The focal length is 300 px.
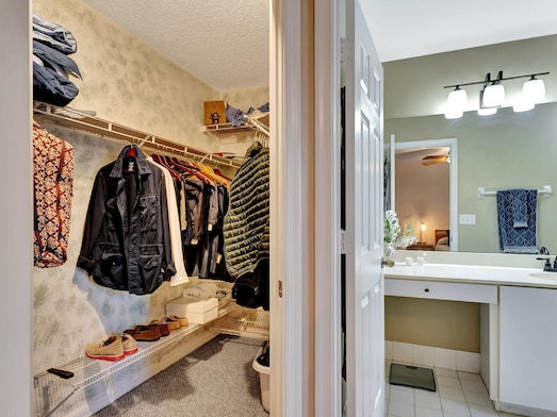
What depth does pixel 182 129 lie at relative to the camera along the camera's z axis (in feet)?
8.97

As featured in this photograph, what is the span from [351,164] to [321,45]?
446mm

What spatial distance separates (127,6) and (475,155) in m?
2.70

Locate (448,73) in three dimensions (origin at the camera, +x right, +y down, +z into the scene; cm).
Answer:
(139, -109, 237)

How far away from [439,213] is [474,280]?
2.32 ft

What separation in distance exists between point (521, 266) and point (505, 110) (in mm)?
1210

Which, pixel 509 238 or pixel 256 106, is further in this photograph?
pixel 256 106

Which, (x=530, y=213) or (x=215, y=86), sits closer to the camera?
(x=530, y=213)

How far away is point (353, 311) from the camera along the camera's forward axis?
117cm

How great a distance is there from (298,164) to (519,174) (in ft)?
6.86

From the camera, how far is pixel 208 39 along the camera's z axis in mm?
2286

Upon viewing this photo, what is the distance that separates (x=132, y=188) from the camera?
188 cm

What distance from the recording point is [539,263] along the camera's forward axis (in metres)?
2.13

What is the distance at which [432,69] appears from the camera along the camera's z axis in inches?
94.8

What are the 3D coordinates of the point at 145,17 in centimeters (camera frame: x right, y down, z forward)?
(-88, -128, 204)

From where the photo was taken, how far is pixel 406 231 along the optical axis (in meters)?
2.52

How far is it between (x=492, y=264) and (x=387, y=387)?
1.24 meters

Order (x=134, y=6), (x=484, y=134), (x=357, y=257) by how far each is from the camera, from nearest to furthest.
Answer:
1. (x=357, y=257)
2. (x=134, y=6)
3. (x=484, y=134)

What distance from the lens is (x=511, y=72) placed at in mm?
2199

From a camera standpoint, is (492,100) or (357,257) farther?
(492,100)

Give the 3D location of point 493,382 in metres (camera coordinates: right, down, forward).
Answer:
(1.37, 1.10, 1.84)

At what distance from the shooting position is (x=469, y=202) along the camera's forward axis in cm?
233

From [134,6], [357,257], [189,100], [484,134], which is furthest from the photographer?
[189,100]
